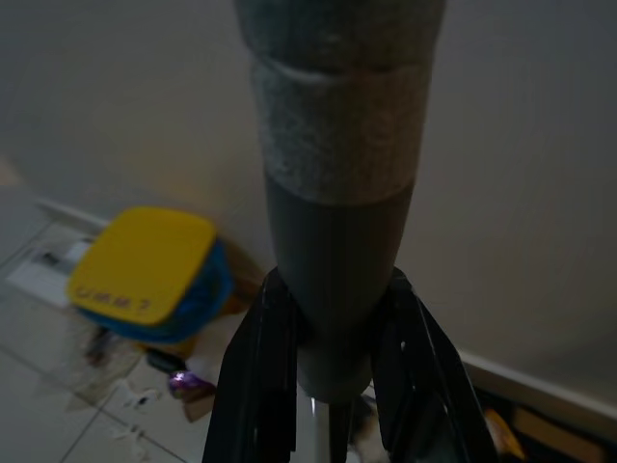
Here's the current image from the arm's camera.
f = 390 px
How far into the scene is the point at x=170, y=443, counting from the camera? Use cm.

75.8

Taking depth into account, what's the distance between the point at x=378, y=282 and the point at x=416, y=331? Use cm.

1.1

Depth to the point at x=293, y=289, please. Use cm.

7.7

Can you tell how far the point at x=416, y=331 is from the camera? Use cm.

7.3

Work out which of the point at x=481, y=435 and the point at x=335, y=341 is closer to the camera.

point at x=481, y=435

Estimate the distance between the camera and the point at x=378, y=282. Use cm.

7.5

